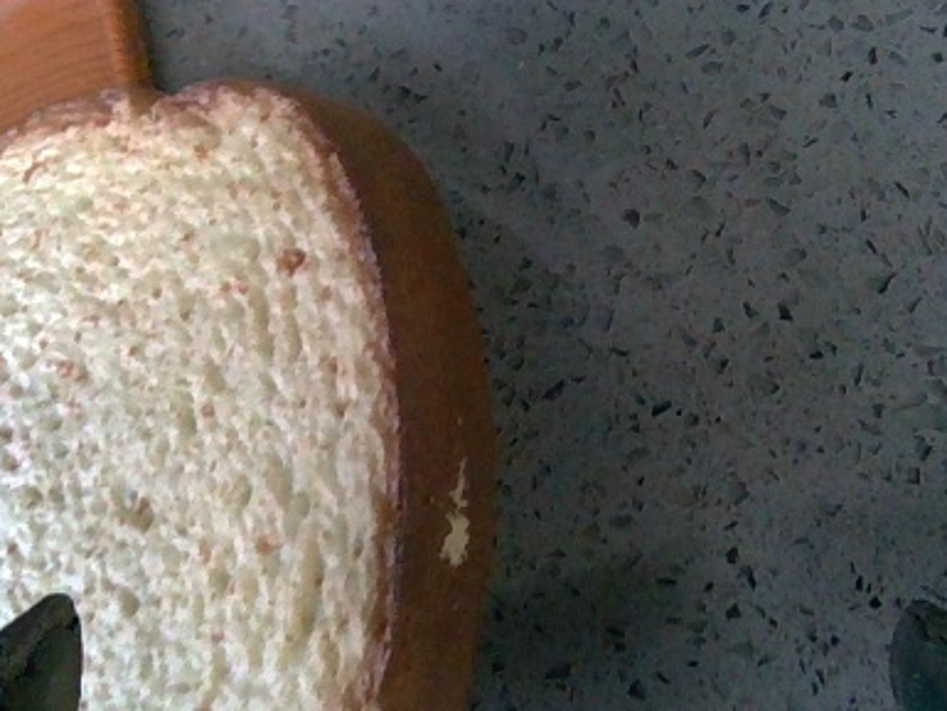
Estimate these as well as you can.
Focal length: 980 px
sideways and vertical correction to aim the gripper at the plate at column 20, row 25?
To center the plate on the tool axis, the gripper moves 8.9 cm left and 3.7 cm up.
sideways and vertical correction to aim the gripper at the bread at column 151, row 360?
To center the bread on the tool axis, the gripper moves 4.3 cm left and 0.8 cm up.
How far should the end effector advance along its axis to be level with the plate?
The approach depth from the fingertips to the plate is about 14.0 cm.
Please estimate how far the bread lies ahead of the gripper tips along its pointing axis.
For the fingertips to be even with the bread, the arm must advance 4.3 cm.
